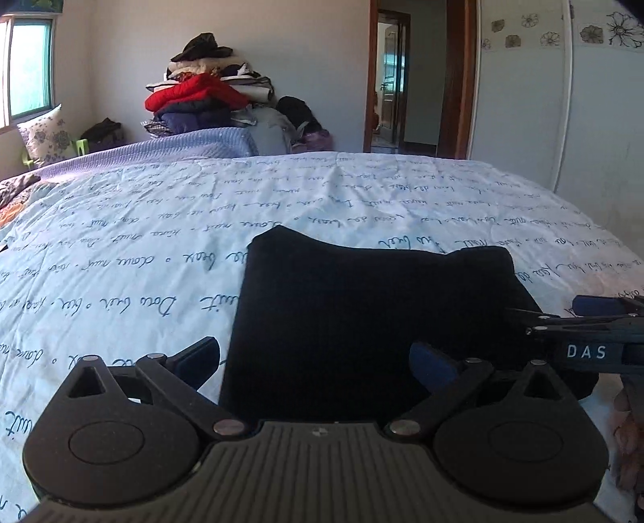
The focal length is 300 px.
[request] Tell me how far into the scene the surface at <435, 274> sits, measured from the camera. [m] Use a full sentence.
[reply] In camera coordinates, the surface at <435, 274> has a depth of 0.24 m.
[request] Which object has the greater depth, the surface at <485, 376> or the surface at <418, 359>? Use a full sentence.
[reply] Depth comparison of the surface at <485, 376> and the surface at <418, 359>: the farther is the surface at <418, 359>.
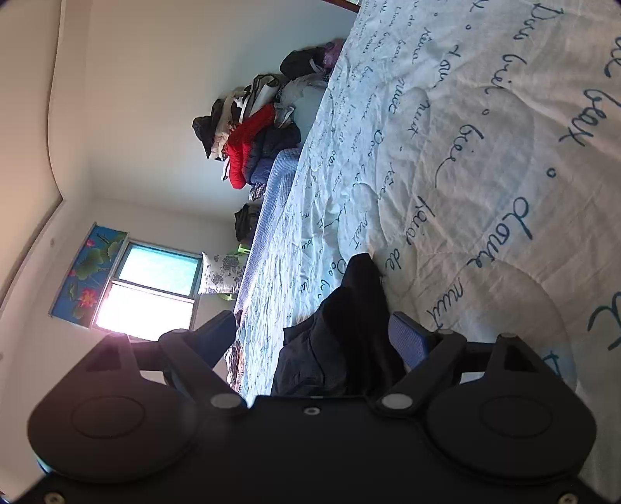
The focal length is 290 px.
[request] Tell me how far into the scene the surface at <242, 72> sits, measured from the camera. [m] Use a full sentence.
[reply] In camera coordinates, the surface at <242, 72> has a depth of 2.17 m.
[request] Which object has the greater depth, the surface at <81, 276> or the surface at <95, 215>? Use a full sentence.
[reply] Depth comparison of the surface at <81, 276> and the surface at <95, 215>: the farther is the surface at <95, 215>.
